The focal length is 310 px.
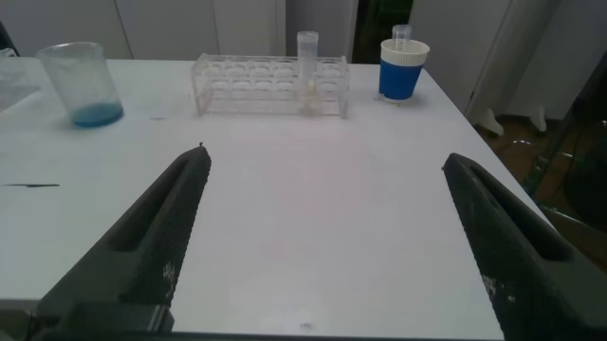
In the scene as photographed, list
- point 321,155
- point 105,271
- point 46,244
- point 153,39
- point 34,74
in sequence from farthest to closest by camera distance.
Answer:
point 153,39
point 34,74
point 321,155
point 46,244
point 105,271

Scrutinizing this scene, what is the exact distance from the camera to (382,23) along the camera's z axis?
2.517 meters

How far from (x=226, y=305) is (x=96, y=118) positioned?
36.7 centimetres

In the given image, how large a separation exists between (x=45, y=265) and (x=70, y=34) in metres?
1.413

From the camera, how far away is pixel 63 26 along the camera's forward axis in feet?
4.128

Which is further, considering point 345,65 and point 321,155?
point 345,65

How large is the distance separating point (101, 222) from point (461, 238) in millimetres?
371

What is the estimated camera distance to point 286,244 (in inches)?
11.86

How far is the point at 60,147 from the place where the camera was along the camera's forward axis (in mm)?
421

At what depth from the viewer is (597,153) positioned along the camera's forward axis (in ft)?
4.123

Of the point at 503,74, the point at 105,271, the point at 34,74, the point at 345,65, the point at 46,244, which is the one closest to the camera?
the point at 105,271

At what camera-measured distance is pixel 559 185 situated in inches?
55.44

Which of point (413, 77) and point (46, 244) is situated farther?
point (413, 77)

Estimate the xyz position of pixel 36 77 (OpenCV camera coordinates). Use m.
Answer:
(-0.519, -0.190, 0.598)

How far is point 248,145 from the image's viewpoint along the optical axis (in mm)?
429

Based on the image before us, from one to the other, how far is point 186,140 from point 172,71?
27.6 centimetres

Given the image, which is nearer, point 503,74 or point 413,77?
point 413,77

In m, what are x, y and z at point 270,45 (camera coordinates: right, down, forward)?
(-0.109, -0.462, 1.108)

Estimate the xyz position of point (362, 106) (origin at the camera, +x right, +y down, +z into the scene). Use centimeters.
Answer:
(10.6, -11.5, 52.7)

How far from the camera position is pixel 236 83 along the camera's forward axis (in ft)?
1.661

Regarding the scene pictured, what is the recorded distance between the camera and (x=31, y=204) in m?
0.338

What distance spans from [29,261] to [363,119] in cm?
44.2

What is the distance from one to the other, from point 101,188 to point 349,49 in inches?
42.66
